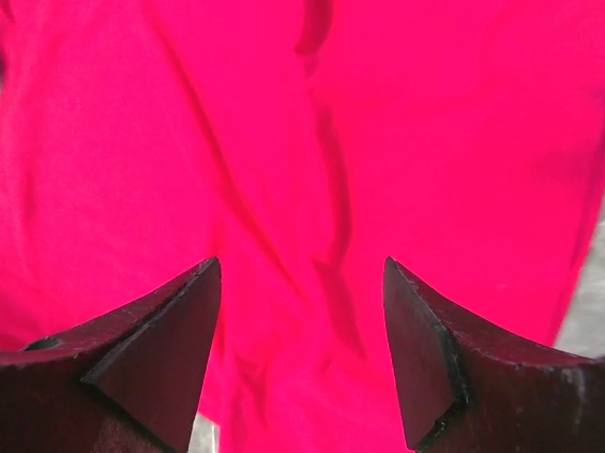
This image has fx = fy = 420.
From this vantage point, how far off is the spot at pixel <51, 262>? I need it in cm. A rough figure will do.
45
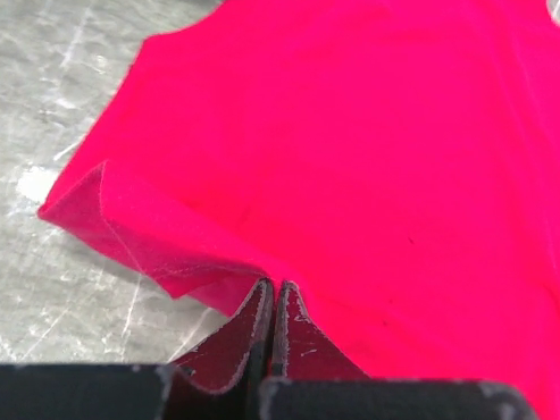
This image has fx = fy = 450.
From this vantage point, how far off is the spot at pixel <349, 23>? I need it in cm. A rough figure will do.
34
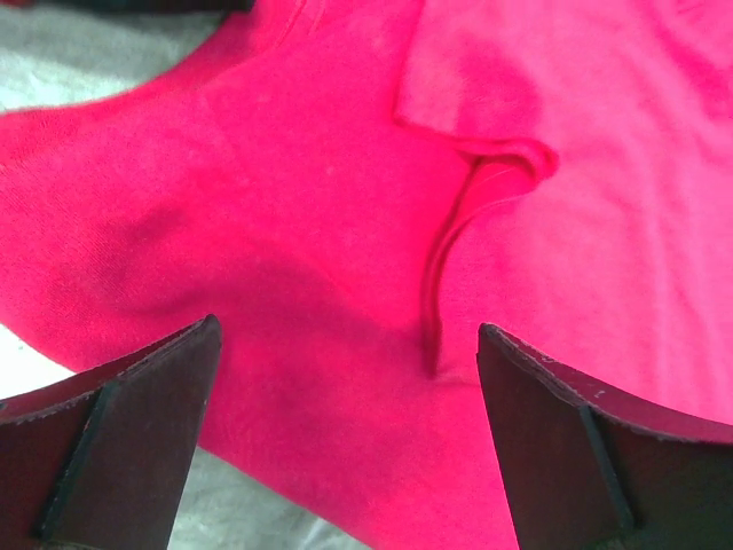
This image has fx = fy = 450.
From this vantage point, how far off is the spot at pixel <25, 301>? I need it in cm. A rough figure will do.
14
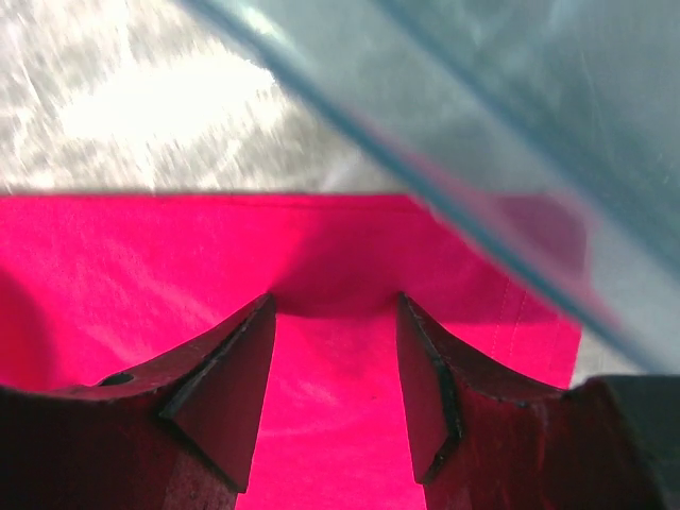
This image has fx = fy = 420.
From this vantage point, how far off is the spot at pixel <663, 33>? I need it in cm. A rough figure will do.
11
